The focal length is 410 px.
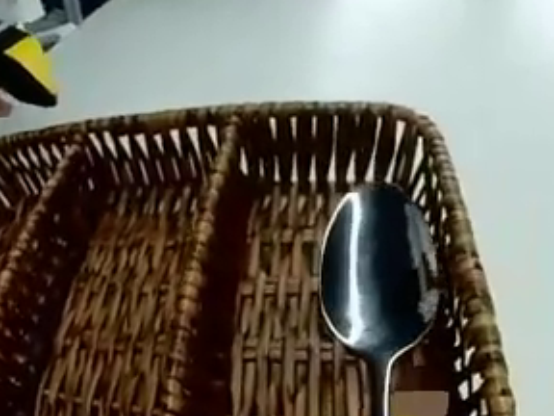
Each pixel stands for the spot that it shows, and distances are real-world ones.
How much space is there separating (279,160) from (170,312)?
79mm

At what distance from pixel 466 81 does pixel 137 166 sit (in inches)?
8.75

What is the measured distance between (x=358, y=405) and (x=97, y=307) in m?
0.111

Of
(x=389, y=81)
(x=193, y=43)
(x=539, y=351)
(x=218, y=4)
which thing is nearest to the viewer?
(x=539, y=351)

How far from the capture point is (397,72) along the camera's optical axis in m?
0.273

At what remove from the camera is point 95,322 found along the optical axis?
5.95 inches

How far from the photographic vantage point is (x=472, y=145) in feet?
0.685

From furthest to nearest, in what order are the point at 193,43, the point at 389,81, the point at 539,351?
1. the point at 193,43
2. the point at 389,81
3. the point at 539,351

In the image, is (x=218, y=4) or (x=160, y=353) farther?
(x=218, y=4)

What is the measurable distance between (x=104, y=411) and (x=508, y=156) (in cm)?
22.9

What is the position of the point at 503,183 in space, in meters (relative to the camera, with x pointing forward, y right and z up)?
(0.184, 0.113, 0.015)

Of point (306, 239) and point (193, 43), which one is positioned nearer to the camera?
point (306, 239)

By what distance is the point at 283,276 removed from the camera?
15.3 centimetres

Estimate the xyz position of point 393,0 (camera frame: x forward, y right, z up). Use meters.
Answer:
(0.400, 0.115, 0.234)

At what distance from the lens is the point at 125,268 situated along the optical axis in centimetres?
16.9

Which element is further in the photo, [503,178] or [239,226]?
[503,178]

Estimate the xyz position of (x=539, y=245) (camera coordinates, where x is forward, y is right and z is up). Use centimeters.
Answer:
(15.5, 11.6, -1.5)

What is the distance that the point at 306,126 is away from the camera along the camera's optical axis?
166mm

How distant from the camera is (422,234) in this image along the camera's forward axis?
13.3cm

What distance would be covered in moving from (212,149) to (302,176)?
0.042 meters

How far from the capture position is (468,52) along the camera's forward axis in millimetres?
296

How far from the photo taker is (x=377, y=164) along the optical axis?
0.173 m

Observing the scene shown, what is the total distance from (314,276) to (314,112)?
65 mm
